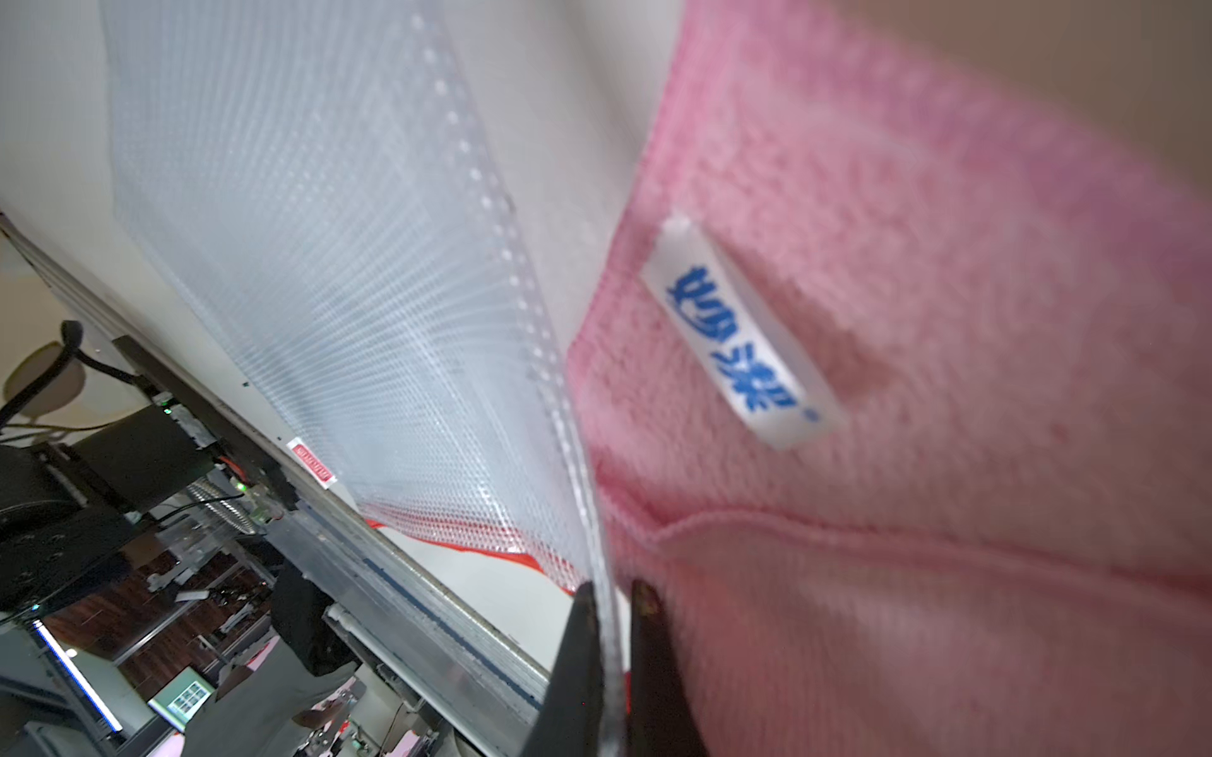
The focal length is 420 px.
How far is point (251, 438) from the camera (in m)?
0.295
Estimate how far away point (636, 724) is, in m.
0.060
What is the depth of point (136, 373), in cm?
31.9
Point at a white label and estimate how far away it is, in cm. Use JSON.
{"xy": [755, 361], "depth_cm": 5.0}
